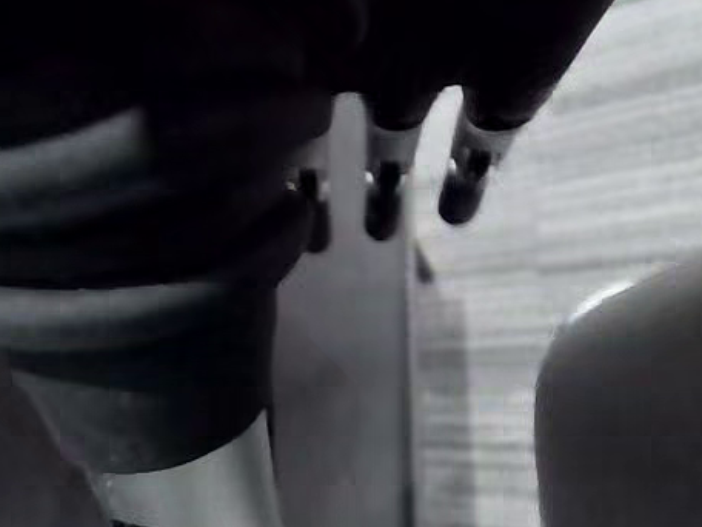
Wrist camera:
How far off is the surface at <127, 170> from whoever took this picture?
43 millimetres
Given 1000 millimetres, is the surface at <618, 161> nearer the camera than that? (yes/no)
yes
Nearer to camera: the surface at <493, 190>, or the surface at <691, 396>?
the surface at <691, 396>
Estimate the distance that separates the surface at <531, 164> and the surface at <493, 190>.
58 millimetres
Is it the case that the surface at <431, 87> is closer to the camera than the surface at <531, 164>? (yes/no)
yes
